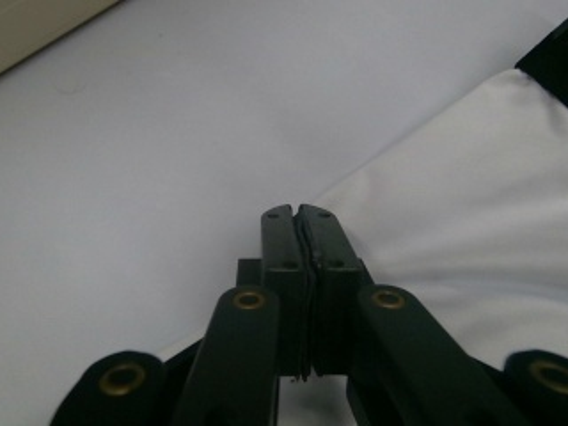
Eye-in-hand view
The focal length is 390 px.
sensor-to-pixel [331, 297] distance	3.0 inches
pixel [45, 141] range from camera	4.7 inches
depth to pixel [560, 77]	5.3 inches
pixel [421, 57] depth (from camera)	5.5 inches
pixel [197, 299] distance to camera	4.1 inches
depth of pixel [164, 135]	4.8 inches
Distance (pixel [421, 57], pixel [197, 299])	4.4 inches
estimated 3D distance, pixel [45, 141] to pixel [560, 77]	6.8 inches
